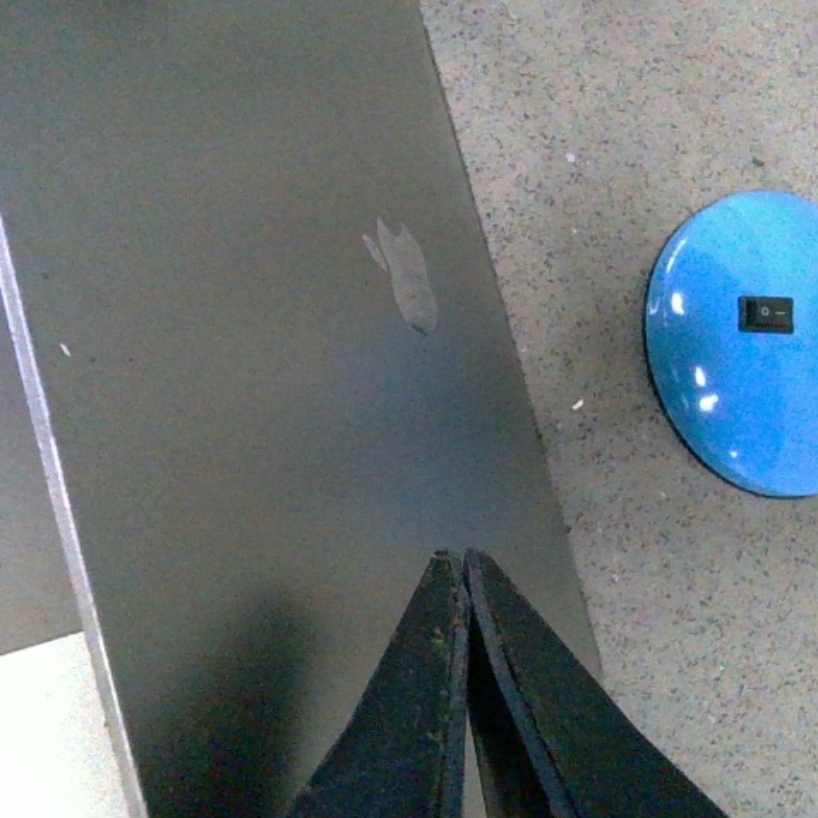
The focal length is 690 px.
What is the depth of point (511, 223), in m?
0.286
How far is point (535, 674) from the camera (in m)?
0.073
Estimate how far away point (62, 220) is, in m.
0.093
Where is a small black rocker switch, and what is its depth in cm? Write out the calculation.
Position in the image: (767, 314)
Edge pixels: (739, 315), (793, 315)
Size in pixels = 793 − 739 = 54 px
Physical size ≈ 2.2 cm
Distance = focal length × physical size / size in pixels = 690 × 2.2 / 54 = 28.1 cm
